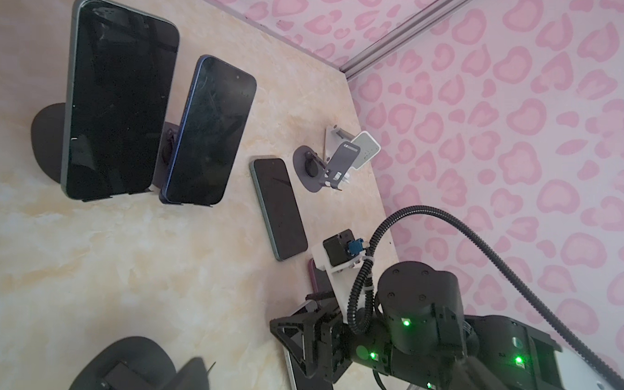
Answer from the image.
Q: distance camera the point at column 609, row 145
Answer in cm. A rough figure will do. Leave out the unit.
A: 56
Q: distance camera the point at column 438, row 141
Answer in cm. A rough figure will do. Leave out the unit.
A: 75
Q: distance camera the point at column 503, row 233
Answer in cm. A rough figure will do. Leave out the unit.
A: 68
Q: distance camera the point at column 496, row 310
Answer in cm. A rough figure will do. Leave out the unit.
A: 69
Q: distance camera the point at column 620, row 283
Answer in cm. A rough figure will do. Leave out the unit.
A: 56
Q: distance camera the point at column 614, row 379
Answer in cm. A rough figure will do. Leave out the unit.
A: 25
